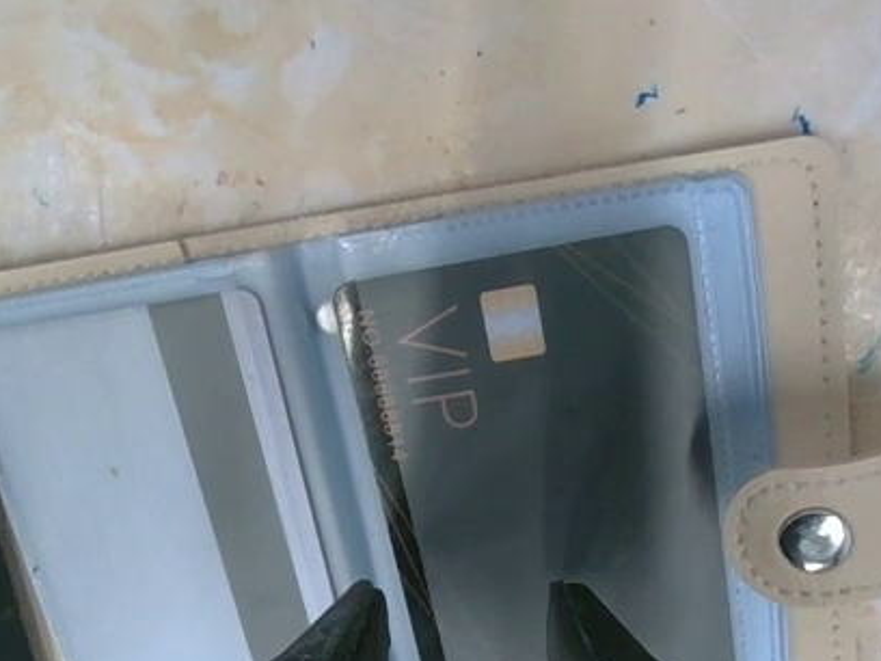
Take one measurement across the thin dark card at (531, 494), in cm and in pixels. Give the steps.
Actual span ≈ 5.4 cm
Edge pixels: (388, 521), (711, 462)
Span in the image = √((711 − 388)² + (521 − 462)²) = 328 px
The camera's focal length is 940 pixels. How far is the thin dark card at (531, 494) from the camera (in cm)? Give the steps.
Distance = focal length × actual span ÷ span in the image = 940 × 5.4 ÷ 328 = 15.5 cm
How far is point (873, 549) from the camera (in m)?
0.13
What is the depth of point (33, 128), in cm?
15.1
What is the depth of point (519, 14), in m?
0.14
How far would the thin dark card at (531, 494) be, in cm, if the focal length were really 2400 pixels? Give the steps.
Distance = focal length × actual span ÷ span in the image = 2400 × 5.4 ÷ 328 = 39.5 cm
